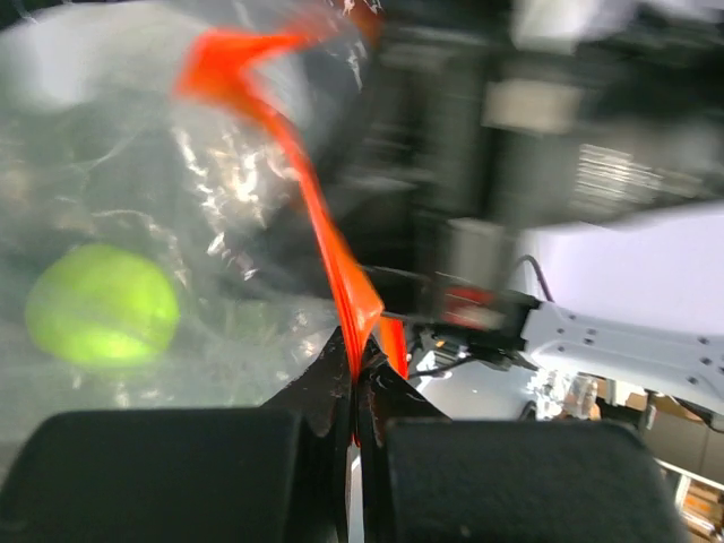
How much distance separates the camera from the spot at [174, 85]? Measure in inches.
12.2 in.
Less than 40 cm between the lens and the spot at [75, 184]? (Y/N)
Y.
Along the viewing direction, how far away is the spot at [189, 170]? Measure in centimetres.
32.3 cm.
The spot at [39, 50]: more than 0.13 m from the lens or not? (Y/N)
Y.
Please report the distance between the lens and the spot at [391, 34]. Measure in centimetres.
9.4 cm.
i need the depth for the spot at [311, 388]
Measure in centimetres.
8.8 cm.
